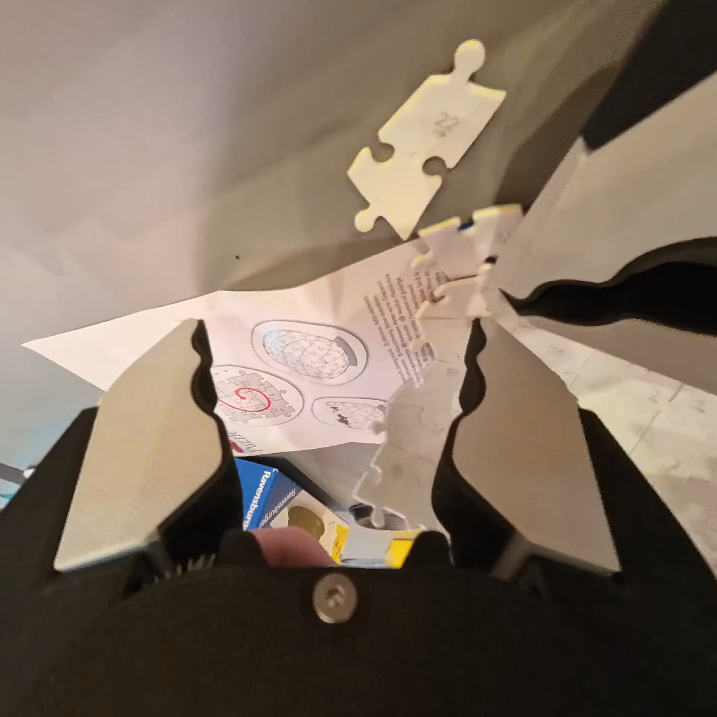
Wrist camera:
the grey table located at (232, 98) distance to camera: 3.1 in
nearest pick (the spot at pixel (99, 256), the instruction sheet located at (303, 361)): the spot at pixel (99, 256)
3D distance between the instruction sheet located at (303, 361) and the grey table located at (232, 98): 4.1 in
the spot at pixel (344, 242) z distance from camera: 4.4 in
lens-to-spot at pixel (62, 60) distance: 2.8 in
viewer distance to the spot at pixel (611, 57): 3.0 in
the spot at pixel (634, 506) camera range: 2.7 in
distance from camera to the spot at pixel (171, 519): 2.4 in
